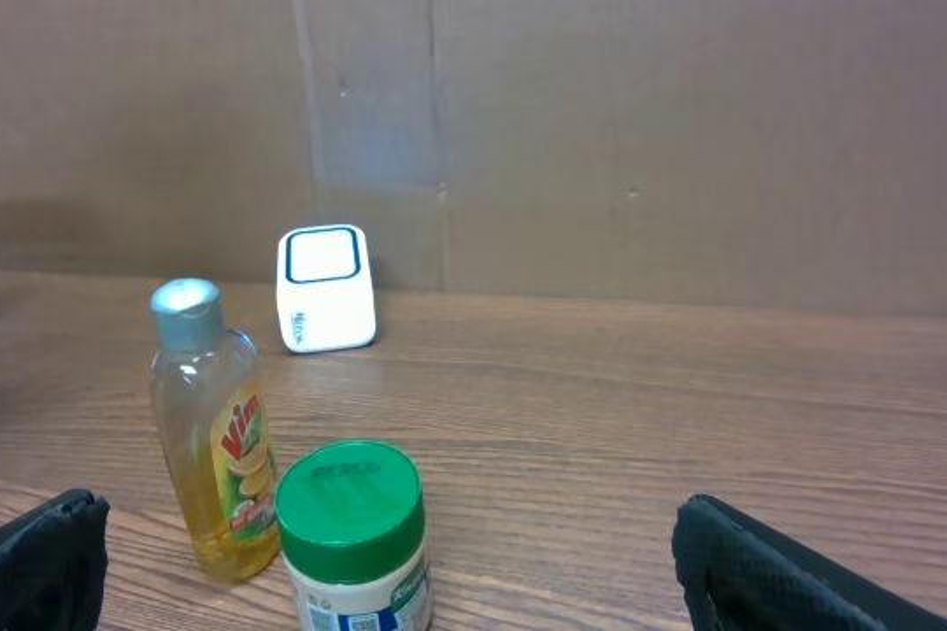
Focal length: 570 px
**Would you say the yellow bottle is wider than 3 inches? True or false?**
False.

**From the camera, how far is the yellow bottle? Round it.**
I'd say 11 inches.

